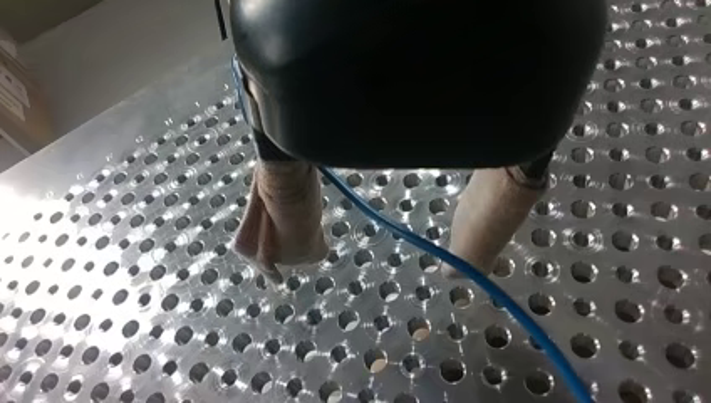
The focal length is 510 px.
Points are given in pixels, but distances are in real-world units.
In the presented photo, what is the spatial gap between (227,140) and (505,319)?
0.602ft

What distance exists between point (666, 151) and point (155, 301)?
0.227 meters

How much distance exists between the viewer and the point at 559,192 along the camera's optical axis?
0.208 meters

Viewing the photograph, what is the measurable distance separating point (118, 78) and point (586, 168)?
70.93 inches

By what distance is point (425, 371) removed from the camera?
0.180 metres

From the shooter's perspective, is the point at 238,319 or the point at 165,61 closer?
the point at 238,319

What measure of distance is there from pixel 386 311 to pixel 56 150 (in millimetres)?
250

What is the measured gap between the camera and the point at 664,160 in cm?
20.4

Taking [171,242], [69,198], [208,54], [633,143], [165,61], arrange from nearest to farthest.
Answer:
[633,143] < [171,242] < [69,198] < [208,54] < [165,61]

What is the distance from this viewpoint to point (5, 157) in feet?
4.420

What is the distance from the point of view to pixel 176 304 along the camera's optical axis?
0.744 feet

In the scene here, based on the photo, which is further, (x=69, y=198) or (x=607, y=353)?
(x=69, y=198)

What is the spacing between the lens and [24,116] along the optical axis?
1.443m

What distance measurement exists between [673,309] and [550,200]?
2.32 inches

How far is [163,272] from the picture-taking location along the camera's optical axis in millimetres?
241

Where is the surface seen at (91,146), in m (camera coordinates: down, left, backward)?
(-0.043, 0.166, -0.314)

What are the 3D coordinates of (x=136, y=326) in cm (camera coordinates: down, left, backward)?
(4.8, 9.9, -22.6)

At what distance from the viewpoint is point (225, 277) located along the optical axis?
0.228 metres

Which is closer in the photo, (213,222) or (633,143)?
(633,143)

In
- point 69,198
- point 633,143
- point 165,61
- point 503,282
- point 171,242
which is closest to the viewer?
point 503,282

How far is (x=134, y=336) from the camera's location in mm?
223

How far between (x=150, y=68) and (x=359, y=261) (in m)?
1.711

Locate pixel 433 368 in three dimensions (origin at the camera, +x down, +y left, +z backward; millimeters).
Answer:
(53, -25, -179)
